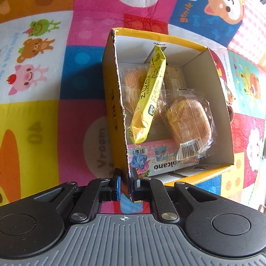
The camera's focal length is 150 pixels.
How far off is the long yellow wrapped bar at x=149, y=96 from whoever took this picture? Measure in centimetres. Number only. 16.4
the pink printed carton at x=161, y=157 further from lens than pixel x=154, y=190 Yes
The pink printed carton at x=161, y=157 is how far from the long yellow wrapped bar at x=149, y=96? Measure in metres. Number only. 0.083
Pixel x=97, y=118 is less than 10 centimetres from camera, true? No
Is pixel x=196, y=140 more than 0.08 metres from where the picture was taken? Yes
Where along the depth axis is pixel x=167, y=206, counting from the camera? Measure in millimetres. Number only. 66
